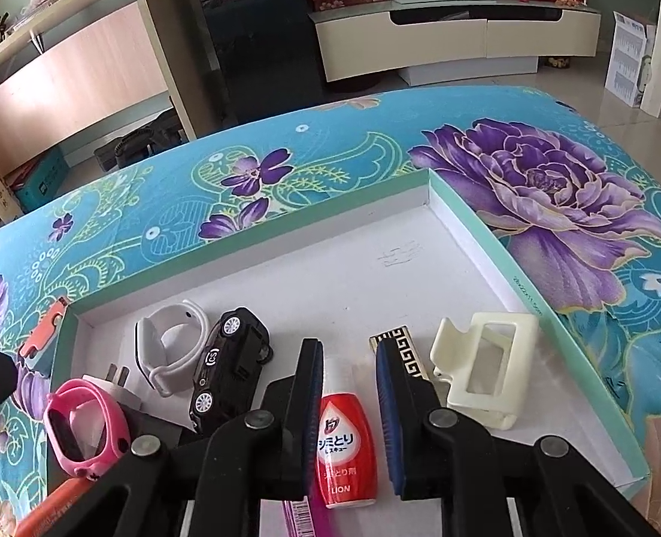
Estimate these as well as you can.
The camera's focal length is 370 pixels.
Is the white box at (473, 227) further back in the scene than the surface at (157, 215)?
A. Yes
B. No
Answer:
B
